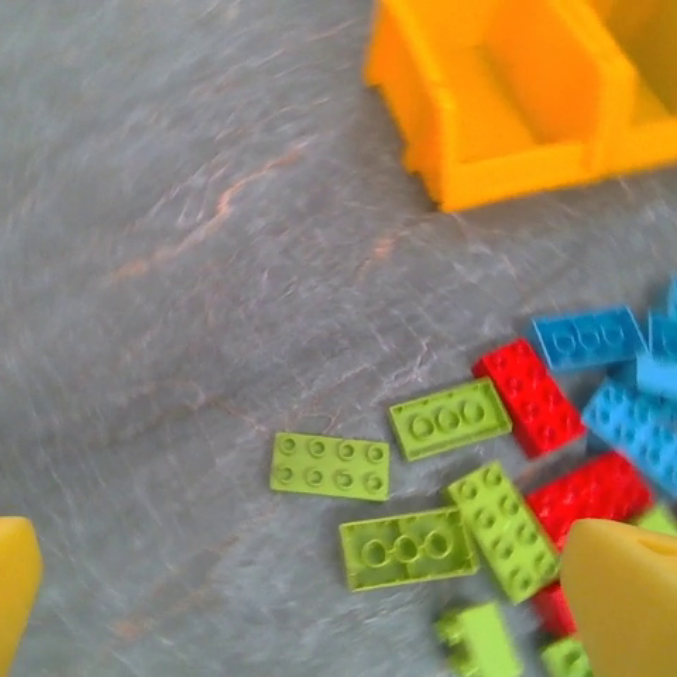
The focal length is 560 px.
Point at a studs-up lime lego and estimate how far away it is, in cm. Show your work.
Position in the image: (313, 464)
Edges: (272, 460), (388, 472)
Size in the image = √((388 - 272)² + (472 - 460)²) = 117 px
True size ≈ 6.4 cm
Depth = focal length × true size / size in the image = 560 × 6.4 / 117 = 30.6 cm
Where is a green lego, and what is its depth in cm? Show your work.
Position in the image: (442, 422)
Edges: (441, 390), (458, 446)
Size in the image = √((458 - 441)² + (446 - 390)²) = 59 px
True size ≈ 3.3 cm
Depth = focal length × true size / size in the image = 560 × 3.3 / 59 = 31.3 cm
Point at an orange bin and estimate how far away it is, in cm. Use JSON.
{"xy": [516, 98], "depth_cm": 42.9}
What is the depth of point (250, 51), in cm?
45.0
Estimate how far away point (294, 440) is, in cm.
30.3
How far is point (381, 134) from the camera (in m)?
0.418
